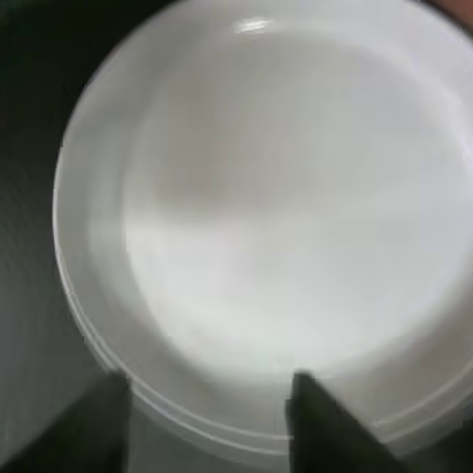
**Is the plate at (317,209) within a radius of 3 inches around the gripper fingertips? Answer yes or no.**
no

